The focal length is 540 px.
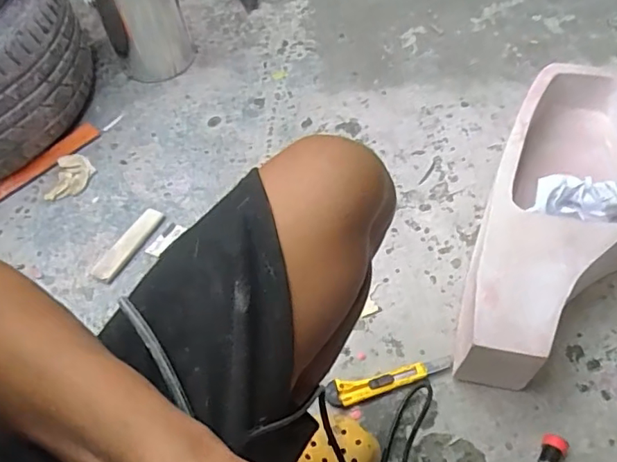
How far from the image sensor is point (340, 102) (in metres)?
1.12

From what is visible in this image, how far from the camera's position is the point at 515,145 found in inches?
33.09

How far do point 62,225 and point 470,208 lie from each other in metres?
0.72

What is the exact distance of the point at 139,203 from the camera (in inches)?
38.99

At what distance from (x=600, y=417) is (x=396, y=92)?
0.71 meters

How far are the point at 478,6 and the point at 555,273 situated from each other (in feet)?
2.93

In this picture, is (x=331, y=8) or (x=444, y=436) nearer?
(x=444, y=436)

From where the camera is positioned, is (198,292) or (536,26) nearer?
(198,292)

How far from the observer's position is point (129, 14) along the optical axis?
1.07 meters

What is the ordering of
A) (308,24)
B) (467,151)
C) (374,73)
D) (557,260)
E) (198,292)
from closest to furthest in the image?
(198,292), (557,260), (467,151), (374,73), (308,24)

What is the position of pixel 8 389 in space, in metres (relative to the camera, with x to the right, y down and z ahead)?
(-0.148, 0.078, 0.269)

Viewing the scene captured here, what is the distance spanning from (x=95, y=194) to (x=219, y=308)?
70.8 cm

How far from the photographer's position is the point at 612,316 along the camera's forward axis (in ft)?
2.61

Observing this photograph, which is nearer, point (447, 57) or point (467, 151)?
point (467, 151)

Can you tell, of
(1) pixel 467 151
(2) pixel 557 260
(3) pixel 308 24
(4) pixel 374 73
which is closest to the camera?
(2) pixel 557 260

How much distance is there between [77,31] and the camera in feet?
3.63

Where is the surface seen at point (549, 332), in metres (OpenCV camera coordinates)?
(0.295, 0.124, 0.652)

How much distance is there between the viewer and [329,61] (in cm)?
119.6

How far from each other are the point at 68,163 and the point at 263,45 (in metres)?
0.51

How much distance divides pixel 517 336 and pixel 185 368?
436 mm

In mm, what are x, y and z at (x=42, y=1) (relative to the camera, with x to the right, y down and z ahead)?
(-479, -414, 988)

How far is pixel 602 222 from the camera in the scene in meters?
0.74

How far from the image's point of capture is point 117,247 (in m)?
0.93
